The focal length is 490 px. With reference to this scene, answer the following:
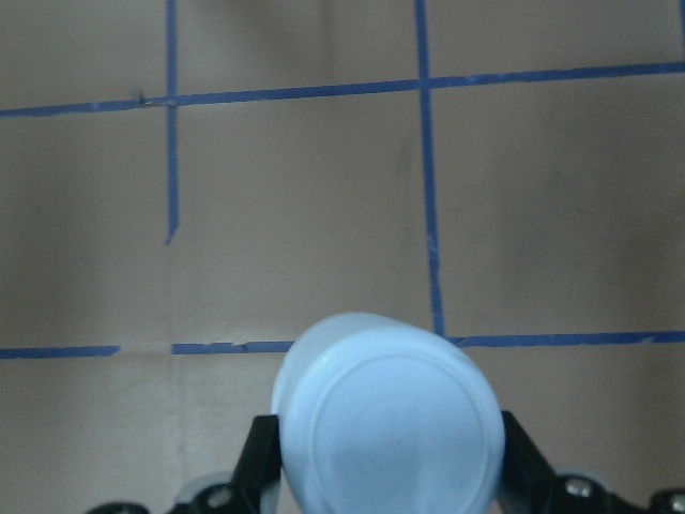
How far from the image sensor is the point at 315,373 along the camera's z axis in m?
0.134

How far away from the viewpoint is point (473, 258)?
443mm

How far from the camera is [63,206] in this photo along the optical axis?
482 mm

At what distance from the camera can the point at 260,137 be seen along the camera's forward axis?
18.40 inches

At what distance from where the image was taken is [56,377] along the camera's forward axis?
474mm

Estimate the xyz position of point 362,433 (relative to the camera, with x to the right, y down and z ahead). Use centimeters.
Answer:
(0.4, 4.7, 13.1)

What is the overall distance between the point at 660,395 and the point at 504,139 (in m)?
0.259

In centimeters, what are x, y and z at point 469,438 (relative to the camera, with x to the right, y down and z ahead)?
(3.2, 4.9, 13.2)

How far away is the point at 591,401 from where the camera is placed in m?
0.428

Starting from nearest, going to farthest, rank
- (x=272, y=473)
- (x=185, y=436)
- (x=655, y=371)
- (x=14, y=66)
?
(x=272, y=473) < (x=655, y=371) < (x=185, y=436) < (x=14, y=66)

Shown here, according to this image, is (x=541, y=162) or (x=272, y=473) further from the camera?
(x=541, y=162)

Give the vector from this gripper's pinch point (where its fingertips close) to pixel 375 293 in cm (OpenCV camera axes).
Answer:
(1.3, -2.4, 29.0)

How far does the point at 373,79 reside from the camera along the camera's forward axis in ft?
1.509

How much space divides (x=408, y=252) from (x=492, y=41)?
0.208m

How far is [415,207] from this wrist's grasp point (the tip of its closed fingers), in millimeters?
312

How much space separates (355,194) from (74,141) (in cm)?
28.3

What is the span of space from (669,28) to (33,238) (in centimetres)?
62.5

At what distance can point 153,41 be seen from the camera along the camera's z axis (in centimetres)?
48.2

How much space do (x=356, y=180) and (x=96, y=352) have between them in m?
0.297

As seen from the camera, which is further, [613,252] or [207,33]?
[207,33]

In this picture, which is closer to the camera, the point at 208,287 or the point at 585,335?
the point at 585,335

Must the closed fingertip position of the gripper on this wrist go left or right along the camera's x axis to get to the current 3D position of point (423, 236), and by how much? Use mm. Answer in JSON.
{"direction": "right", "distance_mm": 57}

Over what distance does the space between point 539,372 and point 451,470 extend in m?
0.336

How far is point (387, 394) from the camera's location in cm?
13.2

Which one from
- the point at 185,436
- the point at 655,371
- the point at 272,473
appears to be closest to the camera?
the point at 272,473

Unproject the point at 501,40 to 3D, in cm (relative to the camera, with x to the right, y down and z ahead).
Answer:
(13.9, -19.5, 45.1)

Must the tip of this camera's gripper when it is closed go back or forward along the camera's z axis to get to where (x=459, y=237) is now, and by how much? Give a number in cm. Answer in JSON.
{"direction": "forward", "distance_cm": 28.6}
